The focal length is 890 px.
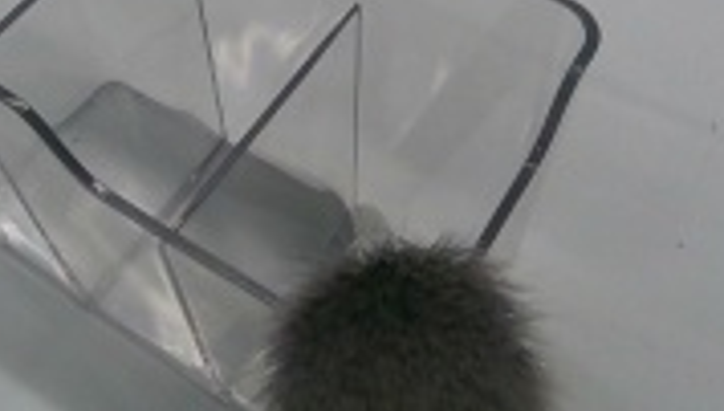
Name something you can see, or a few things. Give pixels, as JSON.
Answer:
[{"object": "clear three-compartment organizer", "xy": [193, 67]}]

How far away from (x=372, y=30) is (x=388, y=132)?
3.0 centimetres

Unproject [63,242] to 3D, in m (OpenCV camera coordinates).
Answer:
(-0.061, 0.008, 0.178)

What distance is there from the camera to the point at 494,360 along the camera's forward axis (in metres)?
0.08

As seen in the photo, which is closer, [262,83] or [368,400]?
[368,400]

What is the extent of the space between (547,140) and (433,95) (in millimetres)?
41

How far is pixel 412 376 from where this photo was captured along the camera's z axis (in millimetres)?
79

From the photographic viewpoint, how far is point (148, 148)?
0.24m

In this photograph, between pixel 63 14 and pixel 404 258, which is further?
pixel 63 14

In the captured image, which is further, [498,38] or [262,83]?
[262,83]

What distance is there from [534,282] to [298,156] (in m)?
0.08

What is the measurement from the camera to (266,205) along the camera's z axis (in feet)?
0.75

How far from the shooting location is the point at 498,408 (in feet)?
0.26

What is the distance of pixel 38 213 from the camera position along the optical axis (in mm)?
170

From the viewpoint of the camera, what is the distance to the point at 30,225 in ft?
0.61

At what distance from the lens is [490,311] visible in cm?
8.0

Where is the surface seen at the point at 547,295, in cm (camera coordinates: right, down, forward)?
(4.4, 2.1, 22.5)

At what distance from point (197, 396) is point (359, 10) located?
0.332 ft
